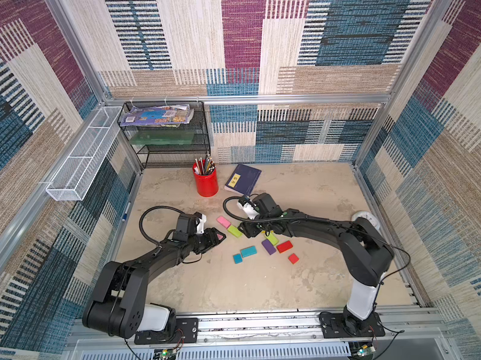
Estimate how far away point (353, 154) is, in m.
1.242
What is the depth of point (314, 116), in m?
1.063
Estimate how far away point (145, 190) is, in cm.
113.6
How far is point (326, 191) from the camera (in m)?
1.123
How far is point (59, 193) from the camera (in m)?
0.687
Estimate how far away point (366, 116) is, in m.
1.064
